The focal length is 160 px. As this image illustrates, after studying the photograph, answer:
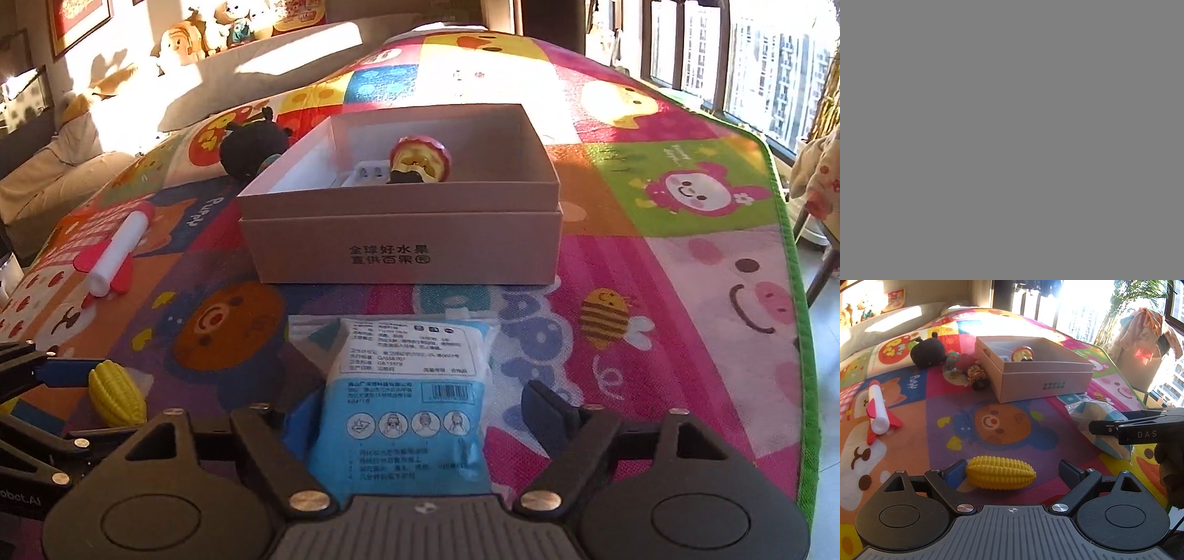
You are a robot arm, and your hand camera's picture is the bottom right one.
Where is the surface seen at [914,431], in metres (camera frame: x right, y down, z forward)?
(-0.132, 0.013, 0.188)

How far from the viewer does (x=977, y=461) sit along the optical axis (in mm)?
129

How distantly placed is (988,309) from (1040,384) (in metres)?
0.630

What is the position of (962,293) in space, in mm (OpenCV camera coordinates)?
(-474, -1225, 1115)

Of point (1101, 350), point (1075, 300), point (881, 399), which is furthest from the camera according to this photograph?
point (1075, 300)

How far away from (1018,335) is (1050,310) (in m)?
2.990

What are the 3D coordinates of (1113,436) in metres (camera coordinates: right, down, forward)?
(0.117, 0.017, 0.159)

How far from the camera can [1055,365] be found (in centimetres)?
24.5

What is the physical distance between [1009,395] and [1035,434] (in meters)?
0.076

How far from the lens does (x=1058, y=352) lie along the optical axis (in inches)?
14.67

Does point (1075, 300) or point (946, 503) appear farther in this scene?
point (1075, 300)

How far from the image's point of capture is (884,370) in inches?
12.59

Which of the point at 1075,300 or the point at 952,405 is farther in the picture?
the point at 1075,300

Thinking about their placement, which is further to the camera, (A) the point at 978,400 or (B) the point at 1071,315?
(B) the point at 1071,315

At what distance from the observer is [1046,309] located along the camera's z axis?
8.917 ft

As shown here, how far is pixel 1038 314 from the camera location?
9.820 feet

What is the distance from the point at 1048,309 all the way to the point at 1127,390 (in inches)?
128.01

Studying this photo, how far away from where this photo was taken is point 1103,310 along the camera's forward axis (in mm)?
1465

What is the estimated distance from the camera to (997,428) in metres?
0.212

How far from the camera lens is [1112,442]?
0.543 feet

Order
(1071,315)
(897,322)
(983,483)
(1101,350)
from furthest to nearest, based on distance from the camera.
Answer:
(1071,315)
(897,322)
(1101,350)
(983,483)

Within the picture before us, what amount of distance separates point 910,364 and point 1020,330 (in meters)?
0.397

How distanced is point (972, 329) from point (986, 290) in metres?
0.791
